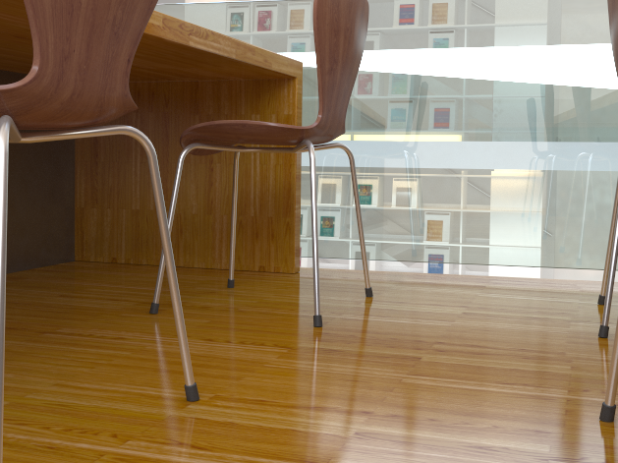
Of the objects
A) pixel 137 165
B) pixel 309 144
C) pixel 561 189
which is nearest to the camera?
pixel 309 144

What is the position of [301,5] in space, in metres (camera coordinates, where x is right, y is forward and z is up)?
(-0.02, 2.56, 0.67)

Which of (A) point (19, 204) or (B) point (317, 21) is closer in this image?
(B) point (317, 21)

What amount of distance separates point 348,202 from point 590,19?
2.77 ft

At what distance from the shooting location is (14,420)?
108cm

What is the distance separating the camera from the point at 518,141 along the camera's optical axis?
2.44m

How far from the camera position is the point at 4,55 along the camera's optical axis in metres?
1.99

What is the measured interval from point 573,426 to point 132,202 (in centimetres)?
180

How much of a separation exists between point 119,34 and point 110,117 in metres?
0.11

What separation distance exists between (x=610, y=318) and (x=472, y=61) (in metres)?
0.91

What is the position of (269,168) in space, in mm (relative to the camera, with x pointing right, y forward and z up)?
(-113, 2489, 180)

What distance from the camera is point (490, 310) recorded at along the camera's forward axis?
1938 mm

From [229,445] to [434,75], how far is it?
1.70m

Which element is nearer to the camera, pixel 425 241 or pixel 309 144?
pixel 309 144

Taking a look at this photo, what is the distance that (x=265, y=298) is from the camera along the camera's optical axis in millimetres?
2051

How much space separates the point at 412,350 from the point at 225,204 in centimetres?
114

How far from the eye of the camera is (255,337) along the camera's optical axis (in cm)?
160

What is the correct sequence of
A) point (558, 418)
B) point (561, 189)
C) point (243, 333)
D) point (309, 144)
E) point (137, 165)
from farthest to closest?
point (137, 165)
point (561, 189)
point (309, 144)
point (243, 333)
point (558, 418)

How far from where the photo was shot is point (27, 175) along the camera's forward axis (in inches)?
96.9

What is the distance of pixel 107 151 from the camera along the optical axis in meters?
2.65

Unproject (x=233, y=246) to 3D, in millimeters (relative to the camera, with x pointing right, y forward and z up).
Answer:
(-189, 2177, -36)

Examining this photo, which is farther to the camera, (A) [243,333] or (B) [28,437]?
(A) [243,333]

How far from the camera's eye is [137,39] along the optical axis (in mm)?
1050
